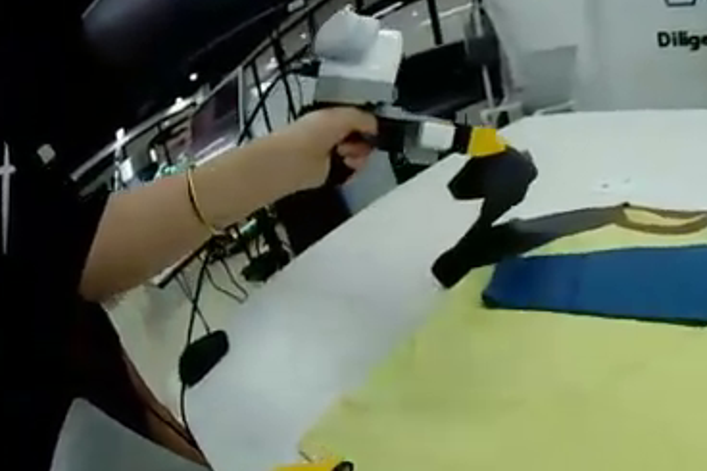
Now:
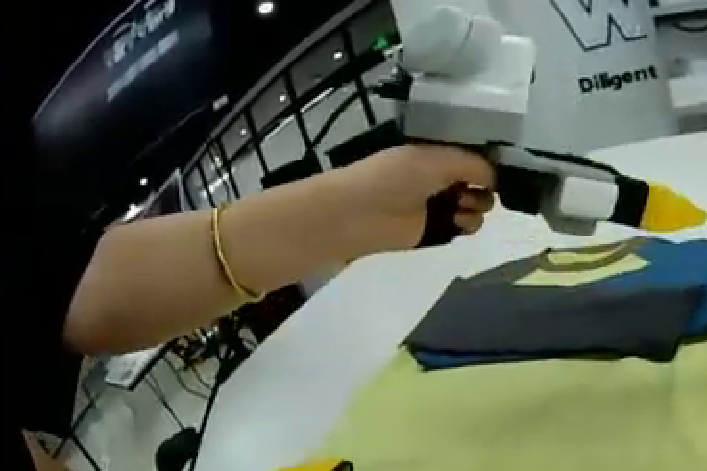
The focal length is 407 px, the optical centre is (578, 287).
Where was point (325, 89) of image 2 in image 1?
[393, 3]
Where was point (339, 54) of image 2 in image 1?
out of view
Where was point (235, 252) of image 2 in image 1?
moved
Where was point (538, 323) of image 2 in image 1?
[610, 281]
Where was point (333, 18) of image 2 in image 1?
out of view
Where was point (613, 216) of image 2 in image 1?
moved
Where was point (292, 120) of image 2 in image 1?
hidden
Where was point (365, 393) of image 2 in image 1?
[420, 321]
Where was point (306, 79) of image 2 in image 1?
out of view
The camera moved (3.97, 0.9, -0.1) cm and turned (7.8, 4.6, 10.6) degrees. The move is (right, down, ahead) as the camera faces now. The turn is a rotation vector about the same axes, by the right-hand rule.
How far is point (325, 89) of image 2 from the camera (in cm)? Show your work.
Same point in image 1: (393, 3)
Lens distortion: too large to triangulate
Depth by eye ≈ 317.1 cm
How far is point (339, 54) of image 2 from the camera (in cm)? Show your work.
Same point in image 1: out of view, so can't triangulate
Depth by eye ≈ 296.6 cm
